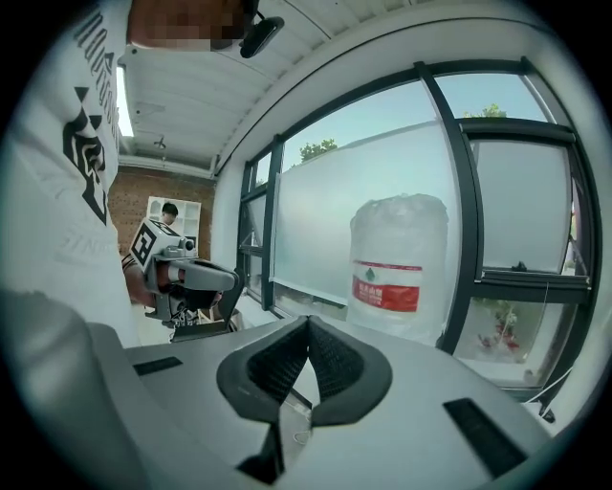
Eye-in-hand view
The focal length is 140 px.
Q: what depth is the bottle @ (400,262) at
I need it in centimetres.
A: 26.7 centimetres
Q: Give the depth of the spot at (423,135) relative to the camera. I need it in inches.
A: 24.3 inches
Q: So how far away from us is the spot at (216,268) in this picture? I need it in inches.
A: 8.9 inches
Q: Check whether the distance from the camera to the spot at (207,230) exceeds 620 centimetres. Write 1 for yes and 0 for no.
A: 0
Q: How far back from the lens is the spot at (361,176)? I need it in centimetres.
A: 92.9 centimetres
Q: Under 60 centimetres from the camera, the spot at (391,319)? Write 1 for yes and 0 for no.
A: 1
